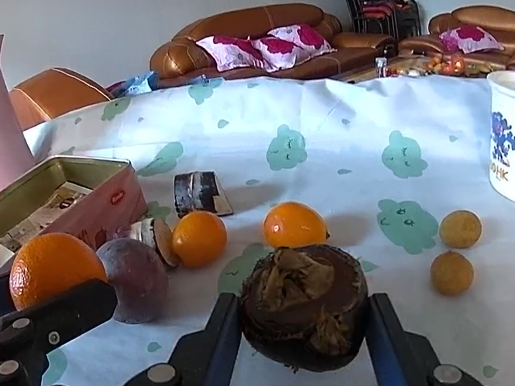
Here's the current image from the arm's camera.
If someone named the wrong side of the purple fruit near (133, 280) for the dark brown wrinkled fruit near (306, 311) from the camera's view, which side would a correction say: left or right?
Right
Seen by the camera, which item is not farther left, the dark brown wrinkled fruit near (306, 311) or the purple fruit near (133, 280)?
The dark brown wrinkled fruit
